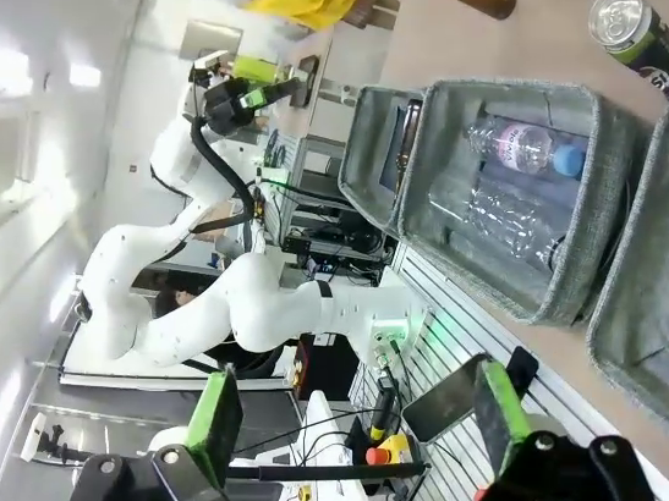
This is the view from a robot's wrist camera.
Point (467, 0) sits 542mm from the camera.
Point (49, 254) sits 3416mm from the camera.
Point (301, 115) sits 2241mm from the camera.
